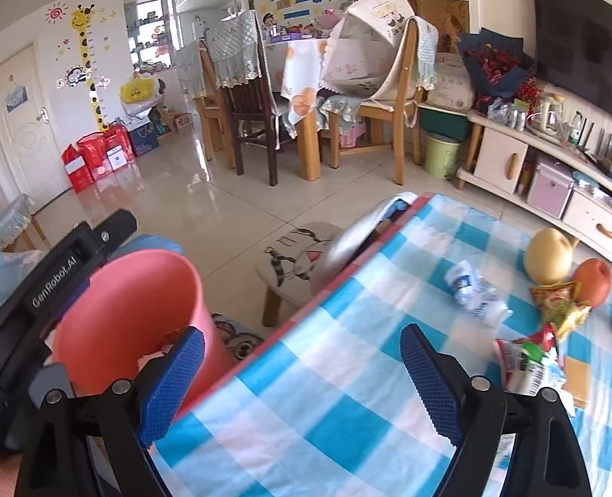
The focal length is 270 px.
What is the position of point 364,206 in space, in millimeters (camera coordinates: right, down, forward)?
(281, -202, 1267)

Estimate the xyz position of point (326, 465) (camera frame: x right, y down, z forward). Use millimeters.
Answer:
(17, 177, 169)

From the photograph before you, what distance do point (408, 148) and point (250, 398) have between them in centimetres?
180.5

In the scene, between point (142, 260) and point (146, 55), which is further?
point (146, 55)

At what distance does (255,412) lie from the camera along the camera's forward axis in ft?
0.69

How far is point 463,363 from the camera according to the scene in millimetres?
224

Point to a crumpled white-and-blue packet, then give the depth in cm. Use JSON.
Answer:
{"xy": [474, 293], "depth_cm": 26.9}

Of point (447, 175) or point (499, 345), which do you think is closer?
point (499, 345)

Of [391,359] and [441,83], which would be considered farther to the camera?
[441,83]

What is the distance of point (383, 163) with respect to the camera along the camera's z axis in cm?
160.6

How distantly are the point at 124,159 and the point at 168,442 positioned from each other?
9.623ft

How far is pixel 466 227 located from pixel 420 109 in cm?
125.3

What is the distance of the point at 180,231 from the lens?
1.26 m

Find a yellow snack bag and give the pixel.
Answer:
(556,306)

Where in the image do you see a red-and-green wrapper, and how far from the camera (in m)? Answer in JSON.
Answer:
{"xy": [523, 356], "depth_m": 0.173}

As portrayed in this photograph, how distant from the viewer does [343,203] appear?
129.9 centimetres

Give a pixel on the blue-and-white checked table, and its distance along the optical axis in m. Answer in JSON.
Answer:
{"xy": [346, 404], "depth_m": 0.211}

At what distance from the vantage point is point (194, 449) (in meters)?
0.18

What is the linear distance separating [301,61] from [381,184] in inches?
30.24

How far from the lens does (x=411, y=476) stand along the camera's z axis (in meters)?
0.15

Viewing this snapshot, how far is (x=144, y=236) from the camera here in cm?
42.8
